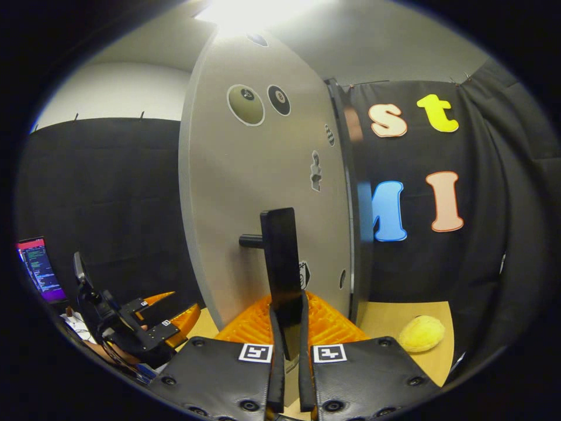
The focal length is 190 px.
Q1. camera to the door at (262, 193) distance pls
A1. 14.7 cm.

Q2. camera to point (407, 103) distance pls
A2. 63.5 cm.

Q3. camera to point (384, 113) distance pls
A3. 70.6 cm.

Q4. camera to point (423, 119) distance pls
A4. 59.6 cm.

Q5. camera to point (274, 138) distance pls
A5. 16.4 cm.

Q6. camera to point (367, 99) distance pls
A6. 75.4 cm.

